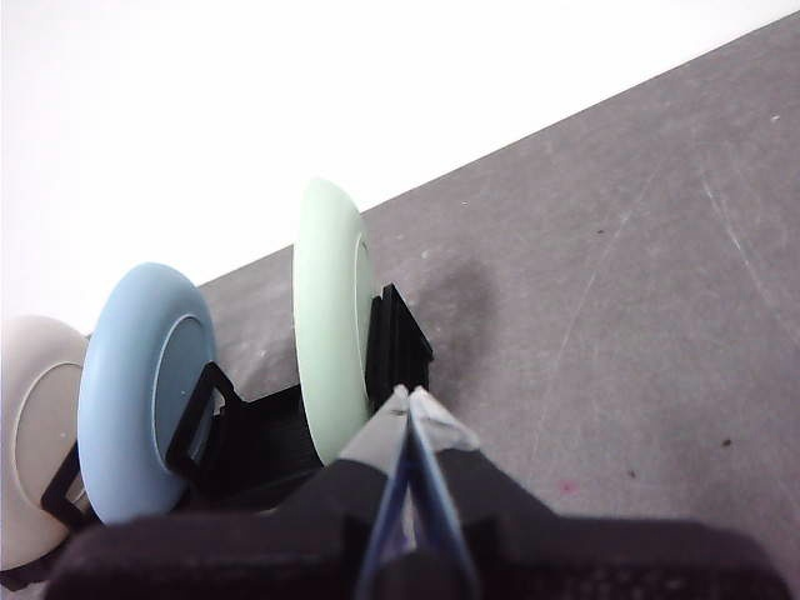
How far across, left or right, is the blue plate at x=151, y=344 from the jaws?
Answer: Left: 0.170 m.
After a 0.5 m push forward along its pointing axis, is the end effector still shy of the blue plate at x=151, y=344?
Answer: No.
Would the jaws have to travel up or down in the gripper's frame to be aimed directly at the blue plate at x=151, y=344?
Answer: Down.
